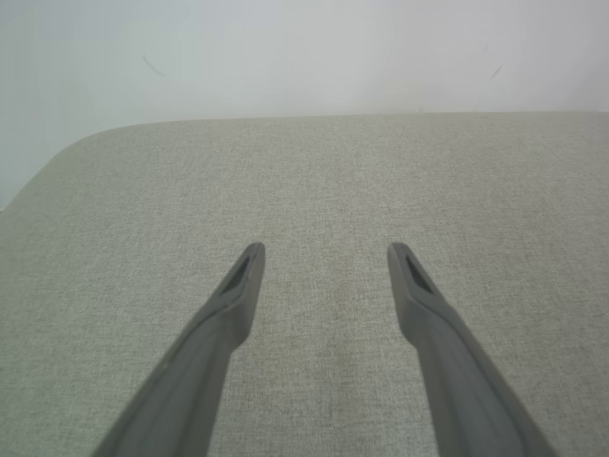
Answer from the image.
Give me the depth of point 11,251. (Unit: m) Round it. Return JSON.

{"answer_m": 0.27}

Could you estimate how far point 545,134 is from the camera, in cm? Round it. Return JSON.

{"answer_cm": 33}

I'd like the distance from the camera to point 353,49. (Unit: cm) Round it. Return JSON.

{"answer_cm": 48}

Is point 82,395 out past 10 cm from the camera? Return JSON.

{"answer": true}

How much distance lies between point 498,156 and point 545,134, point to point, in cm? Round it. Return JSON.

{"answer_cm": 10}

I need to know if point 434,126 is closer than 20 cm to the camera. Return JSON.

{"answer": false}

